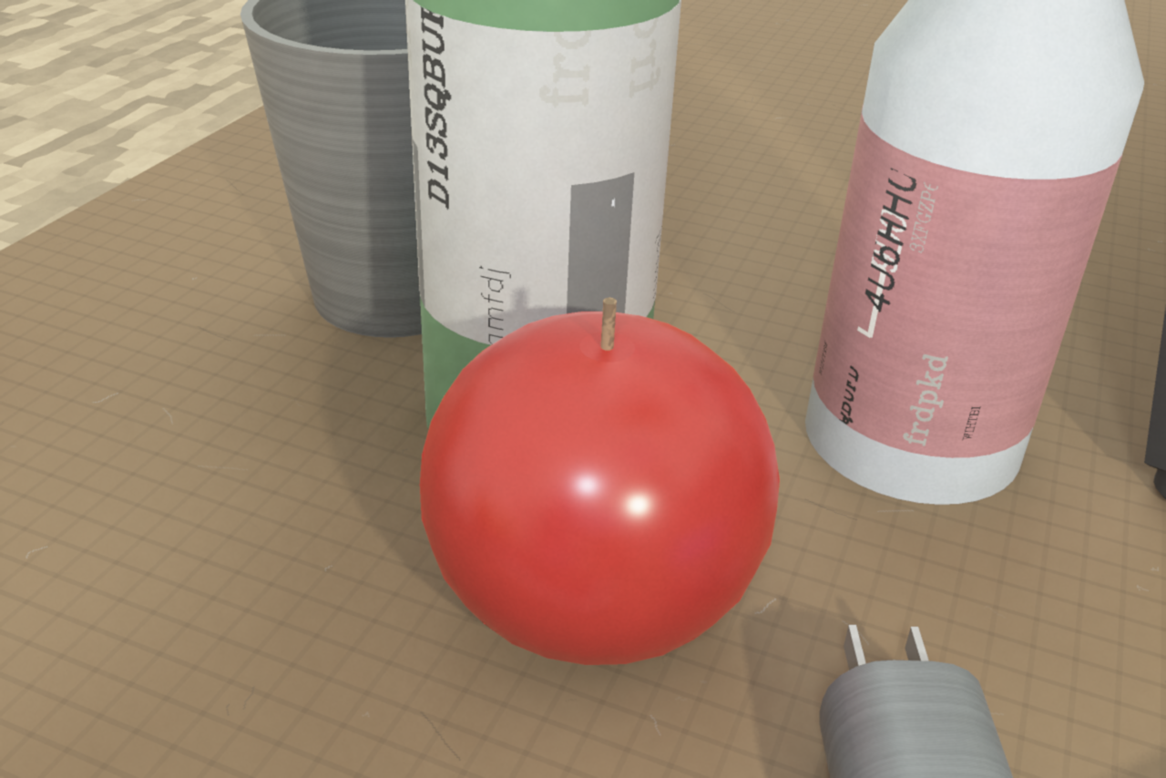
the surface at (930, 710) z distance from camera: 20.6 cm.
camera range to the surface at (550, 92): 23.6 cm.
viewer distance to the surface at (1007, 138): 23.9 cm.
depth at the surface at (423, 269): 28.0 cm.
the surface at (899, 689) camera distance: 21.0 cm.
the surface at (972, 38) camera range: 23.7 cm.
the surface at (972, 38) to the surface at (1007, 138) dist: 2.2 cm.
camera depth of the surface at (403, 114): 30.0 cm.
